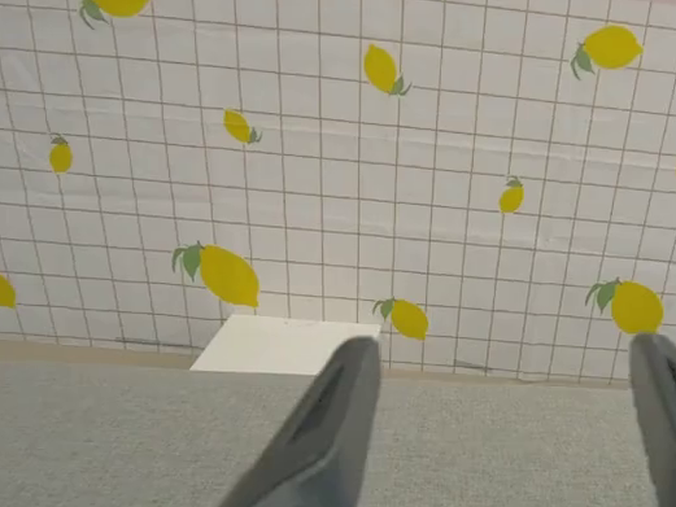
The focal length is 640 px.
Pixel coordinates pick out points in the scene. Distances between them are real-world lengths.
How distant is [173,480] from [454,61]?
630 millimetres

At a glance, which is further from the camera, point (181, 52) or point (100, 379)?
point (181, 52)

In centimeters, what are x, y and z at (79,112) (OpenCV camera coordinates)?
(-31.9, -17.7, 90.5)

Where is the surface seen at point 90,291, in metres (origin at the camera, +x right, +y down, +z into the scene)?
(-0.351, 0.057, 1.009)

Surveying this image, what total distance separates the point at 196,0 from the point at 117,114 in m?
0.181

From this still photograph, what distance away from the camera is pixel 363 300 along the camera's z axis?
3.084 feet

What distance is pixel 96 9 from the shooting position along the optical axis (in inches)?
33.54

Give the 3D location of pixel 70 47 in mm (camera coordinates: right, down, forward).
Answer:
(-317, -250, 876)

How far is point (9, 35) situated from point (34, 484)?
71.2 cm

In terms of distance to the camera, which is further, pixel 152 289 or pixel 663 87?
pixel 152 289

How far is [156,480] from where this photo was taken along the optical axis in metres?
0.327

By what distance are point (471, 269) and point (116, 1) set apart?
548 millimetres

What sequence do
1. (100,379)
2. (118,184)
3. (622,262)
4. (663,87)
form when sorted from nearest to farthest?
(100,379) → (663,87) → (622,262) → (118,184)

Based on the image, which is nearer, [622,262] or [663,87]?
[663,87]

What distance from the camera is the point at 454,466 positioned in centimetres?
32.7

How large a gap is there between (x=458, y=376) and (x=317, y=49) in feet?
1.653

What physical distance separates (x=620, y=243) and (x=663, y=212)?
0.236 ft

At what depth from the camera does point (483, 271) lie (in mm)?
892

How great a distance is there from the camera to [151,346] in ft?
3.382

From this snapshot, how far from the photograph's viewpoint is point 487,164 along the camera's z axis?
83.5 cm

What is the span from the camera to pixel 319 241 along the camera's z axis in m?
0.918

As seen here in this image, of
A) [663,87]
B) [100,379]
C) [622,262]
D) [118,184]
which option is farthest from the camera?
[118,184]

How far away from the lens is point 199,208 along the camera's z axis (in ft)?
3.048
